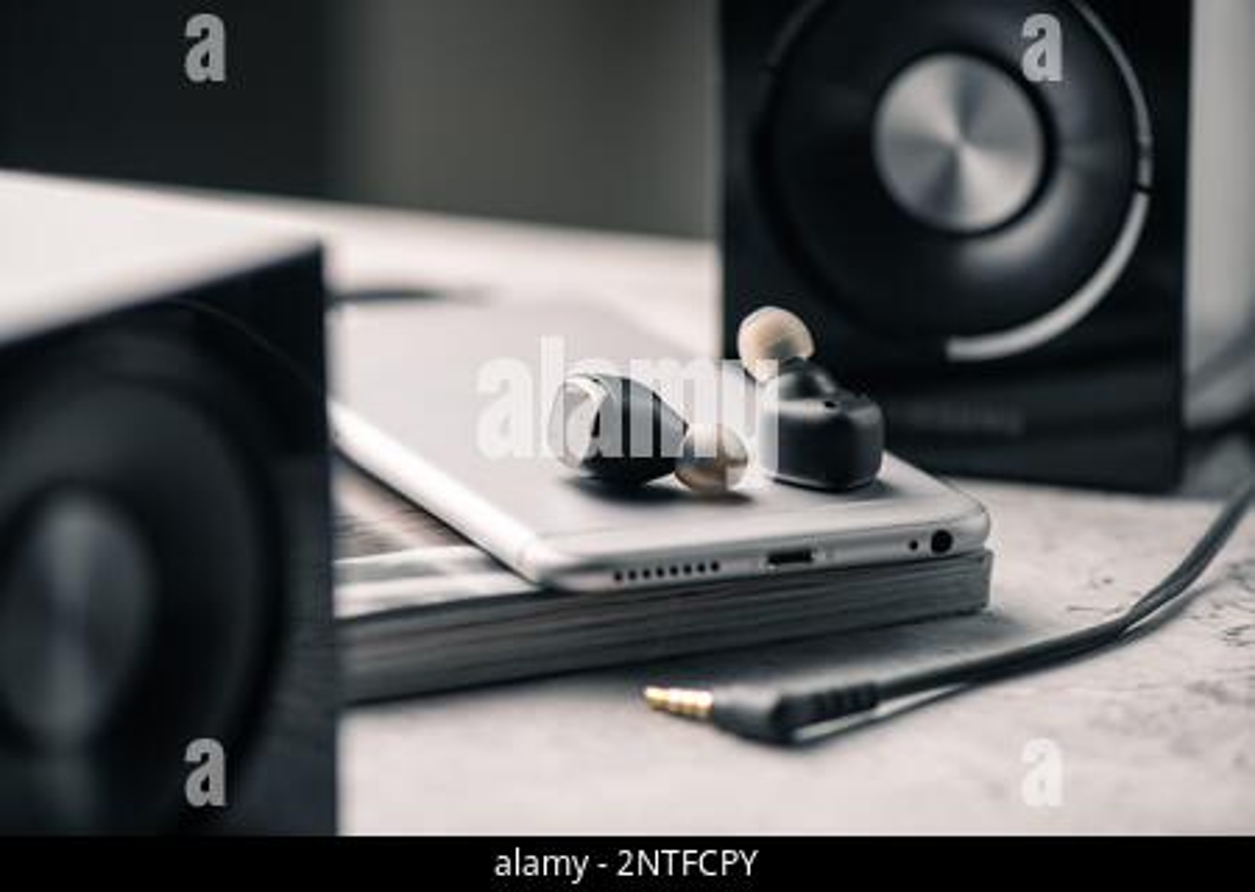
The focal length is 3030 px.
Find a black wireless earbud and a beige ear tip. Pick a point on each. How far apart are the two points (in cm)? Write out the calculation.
Black wireless earbud: pixel (640, 436), depth ≈ 46.7 cm
Beige ear tip: pixel (773, 341), depth ≈ 51.1 cm
Offset in the image plane ≈ 2.8 cm
Depth offset = 51.1 - 46.7 = 4.4 cm
Distance = √(offset in the image plane² + depth offset²) = √(2.8² + 4.4²) = 5.2 cm
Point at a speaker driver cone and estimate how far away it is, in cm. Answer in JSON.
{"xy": [960, 143], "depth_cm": 54.8}
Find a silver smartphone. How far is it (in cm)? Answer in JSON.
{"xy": [567, 522], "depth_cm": 45.3}
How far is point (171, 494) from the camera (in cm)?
36.2
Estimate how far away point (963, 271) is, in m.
0.555
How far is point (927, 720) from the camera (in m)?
0.437
